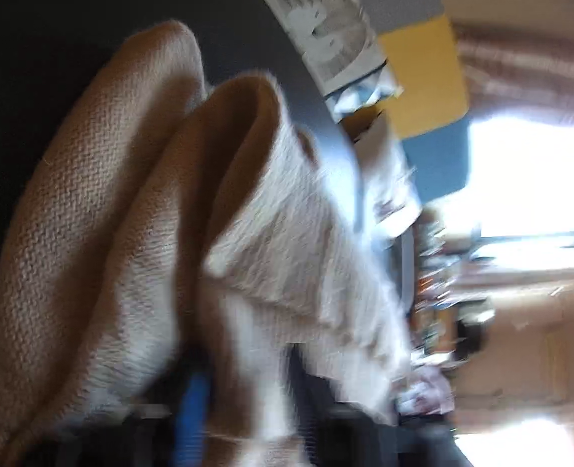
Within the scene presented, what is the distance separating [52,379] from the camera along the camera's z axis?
59 millimetres

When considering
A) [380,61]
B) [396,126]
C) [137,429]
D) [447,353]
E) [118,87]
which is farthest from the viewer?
[447,353]

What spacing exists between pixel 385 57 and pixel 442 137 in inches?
16.03

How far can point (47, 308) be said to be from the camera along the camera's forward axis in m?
0.063

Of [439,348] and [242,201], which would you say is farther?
[439,348]

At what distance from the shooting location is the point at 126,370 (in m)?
0.075

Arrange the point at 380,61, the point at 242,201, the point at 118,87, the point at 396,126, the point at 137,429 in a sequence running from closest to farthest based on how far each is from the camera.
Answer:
the point at 137,429
the point at 118,87
the point at 242,201
the point at 380,61
the point at 396,126

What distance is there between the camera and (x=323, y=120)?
350 mm

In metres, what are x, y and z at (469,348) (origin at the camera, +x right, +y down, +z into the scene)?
(1.850, 1.037, 2.506)

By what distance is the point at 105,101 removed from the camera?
7.8cm

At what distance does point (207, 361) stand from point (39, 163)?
9.0 cm

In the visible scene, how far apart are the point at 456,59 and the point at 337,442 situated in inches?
42.03

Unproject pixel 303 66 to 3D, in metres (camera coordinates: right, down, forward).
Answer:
(0.026, -0.198, 0.327)

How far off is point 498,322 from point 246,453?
345.8cm

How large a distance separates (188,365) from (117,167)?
7.1 centimetres

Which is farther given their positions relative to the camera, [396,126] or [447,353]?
[447,353]

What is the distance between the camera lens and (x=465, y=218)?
164.4 centimetres

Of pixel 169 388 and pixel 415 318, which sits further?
pixel 415 318

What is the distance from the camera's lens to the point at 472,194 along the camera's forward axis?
1.491 m

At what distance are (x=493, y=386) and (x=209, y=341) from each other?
3.604 m

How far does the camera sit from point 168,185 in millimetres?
98

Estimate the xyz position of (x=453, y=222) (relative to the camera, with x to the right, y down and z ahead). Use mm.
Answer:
(1008, -96, 1669)

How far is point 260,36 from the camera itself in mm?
242
